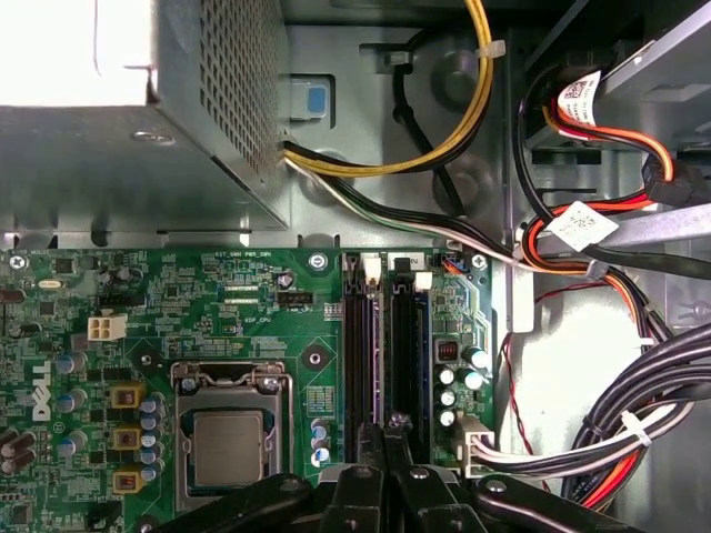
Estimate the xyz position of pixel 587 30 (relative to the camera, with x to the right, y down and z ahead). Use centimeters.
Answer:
(8.2, -8.5, 15.2)

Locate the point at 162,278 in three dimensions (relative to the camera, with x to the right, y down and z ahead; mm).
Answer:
(-86, 3, 196)

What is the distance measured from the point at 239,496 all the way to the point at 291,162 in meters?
0.135

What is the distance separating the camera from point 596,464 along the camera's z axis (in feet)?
0.485

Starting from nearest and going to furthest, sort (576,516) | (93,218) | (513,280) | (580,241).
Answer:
(576,516) → (580,241) → (93,218) → (513,280)

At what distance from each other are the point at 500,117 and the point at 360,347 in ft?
0.421

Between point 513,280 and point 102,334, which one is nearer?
point 102,334

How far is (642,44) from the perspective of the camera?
12.6 cm

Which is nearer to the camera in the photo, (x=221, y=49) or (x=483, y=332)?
(x=221, y=49)

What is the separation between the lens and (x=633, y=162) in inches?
8.26

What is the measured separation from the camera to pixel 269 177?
14.8 centimetres

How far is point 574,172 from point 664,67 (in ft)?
0.277

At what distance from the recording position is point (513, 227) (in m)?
0.209

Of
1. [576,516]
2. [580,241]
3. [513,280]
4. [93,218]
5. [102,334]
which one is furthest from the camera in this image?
[513,280]

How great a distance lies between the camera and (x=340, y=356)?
0.198 meters

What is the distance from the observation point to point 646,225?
4.53 inches

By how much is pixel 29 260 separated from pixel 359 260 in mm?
147

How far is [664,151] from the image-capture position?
0.415 feet

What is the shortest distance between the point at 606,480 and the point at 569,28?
0.540 feet

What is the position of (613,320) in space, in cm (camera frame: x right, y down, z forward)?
(13.0, 2.4, 21.8)

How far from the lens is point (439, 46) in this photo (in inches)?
8.34

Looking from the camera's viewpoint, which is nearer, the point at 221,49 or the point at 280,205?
the point at 221,49

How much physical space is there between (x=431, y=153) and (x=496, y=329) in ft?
0.310
